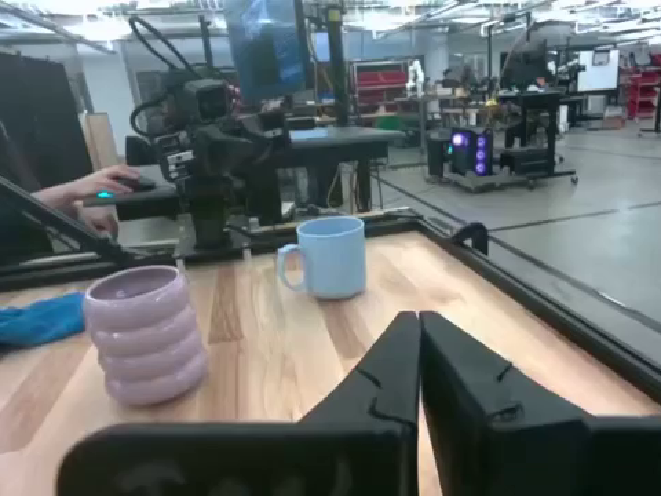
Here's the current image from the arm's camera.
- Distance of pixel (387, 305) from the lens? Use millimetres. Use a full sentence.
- From the viewpoint of this photo, pixel (387, 305) is 553 millimetres away.
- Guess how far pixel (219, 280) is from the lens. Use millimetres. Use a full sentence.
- In camera coordinates, pixel (219, 280) has a depth of 692 millimetres.
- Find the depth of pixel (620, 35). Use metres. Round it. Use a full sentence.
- The range from the camera to pixel (620, 35) is 5.59 metres.
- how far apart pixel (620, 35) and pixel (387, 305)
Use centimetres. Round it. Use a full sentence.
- The segment joining pixel (620, 35) and pixel (387, 305) has a length of 697 centimetres.
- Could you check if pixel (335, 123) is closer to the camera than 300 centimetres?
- yes
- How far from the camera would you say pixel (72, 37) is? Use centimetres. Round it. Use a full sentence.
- Looking through the camera, pixel (72, 37) is about 517 centimetres away.
